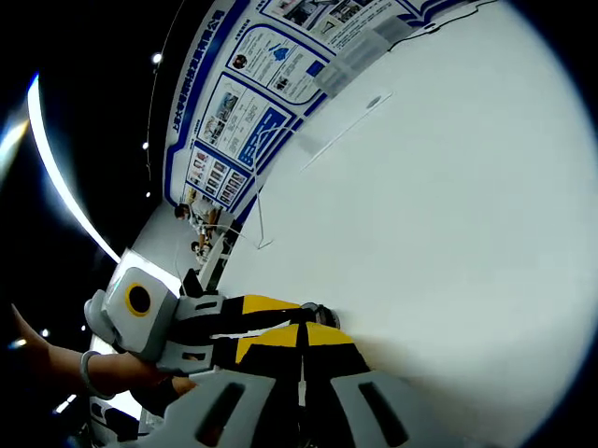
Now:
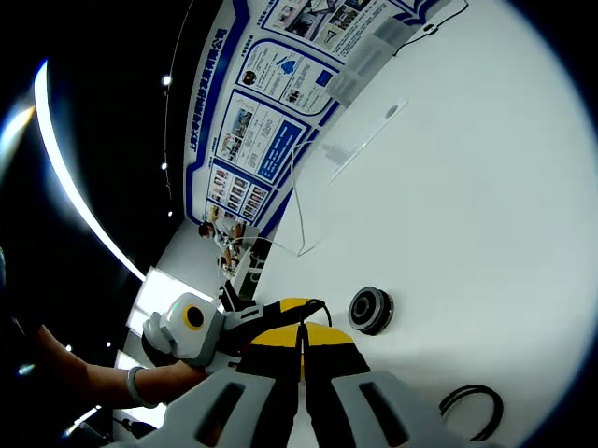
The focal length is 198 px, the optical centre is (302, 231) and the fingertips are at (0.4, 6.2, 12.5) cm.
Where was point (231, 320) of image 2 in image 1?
[183, 309]
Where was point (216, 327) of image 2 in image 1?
[166, 315]
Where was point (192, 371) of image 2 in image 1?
[141, 364]
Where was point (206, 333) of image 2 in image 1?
[154, 321]
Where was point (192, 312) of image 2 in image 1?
[136, 294]
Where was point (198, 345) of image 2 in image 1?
[144, 335]
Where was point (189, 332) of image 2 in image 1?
[132, 319]
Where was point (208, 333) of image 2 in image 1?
[156, 321]
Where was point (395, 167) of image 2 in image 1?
[367, 160]
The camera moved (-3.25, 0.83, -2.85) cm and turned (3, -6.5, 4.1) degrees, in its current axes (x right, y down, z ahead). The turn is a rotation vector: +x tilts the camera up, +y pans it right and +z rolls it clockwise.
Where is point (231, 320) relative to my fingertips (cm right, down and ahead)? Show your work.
Match in image 1: (183, 309)
Lens distortion: too large to triangulate
Depth by eye ~ 21.1 cm
Right of the camera ~ -8.6 cm
Down from the camera ~ 10.8 cm
Offset = (right, down, depth) - fingertips = (-8.6, 10.8, 21.1) - (0.4, 6.2, 12.5) = (-9.0, 4.6, 8.6) cm
Would the fingertips close on that exact spot? no
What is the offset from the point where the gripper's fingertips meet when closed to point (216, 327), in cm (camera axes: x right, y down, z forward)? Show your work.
Match in image 1: (166, 315)
Lens distortion: too large to triangulate
Depth by eye ~ 19.1 cm
Right of the camera ~ -9.8 cm
Down from the camera ~ 11.0 cm
Offset = (right, down, depth) - fingertips = (-9.8, 11.0, 19.1) - (0.4, 6.2, 12.5) = (-10.2, 4.8, 6.6) cm
Would the fingertips close on that exact spot? no
